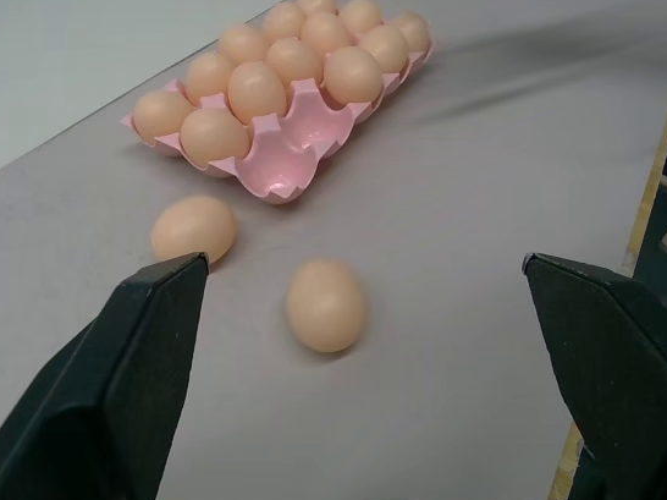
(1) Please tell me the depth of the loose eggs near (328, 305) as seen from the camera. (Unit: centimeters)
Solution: approximately 21.0 cm
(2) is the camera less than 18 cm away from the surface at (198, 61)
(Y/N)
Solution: N
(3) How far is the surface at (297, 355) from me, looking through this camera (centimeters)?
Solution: approximately 22.5 cm
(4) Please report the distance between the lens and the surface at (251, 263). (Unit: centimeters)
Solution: approximately 26.0 cm
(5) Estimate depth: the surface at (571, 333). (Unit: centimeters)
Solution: approximately 8.9 cm
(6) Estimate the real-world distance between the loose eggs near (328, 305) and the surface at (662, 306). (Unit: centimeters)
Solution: approximately 14.7 cm
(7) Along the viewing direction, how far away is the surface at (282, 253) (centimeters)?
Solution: approximately 26.5 cm
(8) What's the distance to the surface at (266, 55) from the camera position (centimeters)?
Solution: approximately 33.1 cm
